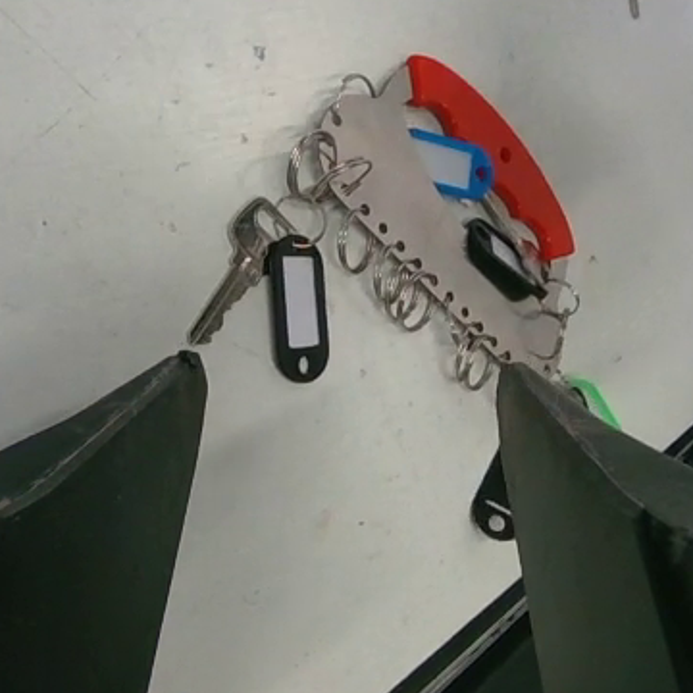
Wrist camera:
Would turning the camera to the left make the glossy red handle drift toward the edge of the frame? Yes
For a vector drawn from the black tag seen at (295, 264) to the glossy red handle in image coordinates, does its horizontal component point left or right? Right
